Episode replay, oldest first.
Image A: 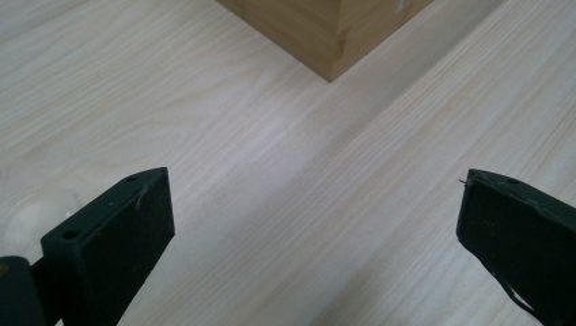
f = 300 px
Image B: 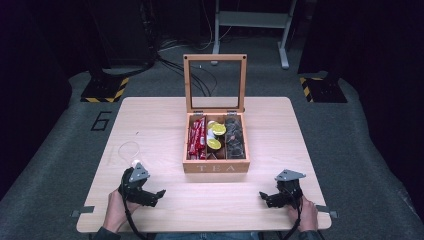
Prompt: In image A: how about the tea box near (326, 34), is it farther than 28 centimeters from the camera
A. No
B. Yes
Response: A

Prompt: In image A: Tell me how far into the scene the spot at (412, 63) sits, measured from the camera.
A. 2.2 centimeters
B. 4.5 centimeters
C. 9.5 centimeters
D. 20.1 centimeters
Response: D

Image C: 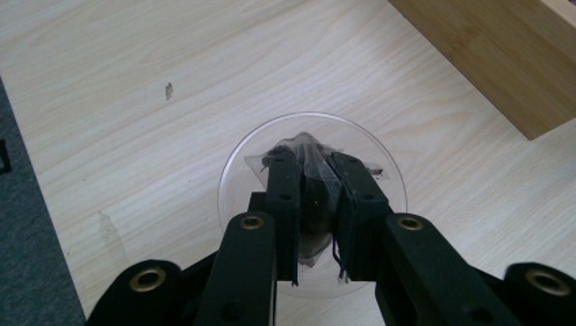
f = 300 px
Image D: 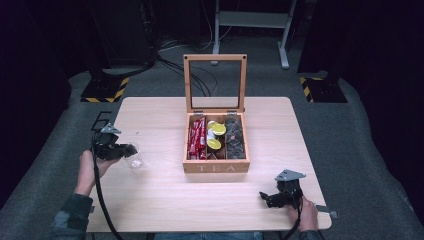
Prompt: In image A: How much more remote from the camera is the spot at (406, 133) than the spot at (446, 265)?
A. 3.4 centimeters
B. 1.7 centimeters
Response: A

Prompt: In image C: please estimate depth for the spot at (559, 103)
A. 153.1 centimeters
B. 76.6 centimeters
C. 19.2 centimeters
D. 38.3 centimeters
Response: C

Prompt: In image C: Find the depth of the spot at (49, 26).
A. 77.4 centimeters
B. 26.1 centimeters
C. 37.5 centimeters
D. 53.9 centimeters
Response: B

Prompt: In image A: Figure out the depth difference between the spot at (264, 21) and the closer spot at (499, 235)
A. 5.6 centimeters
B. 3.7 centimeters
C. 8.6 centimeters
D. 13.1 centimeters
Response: D

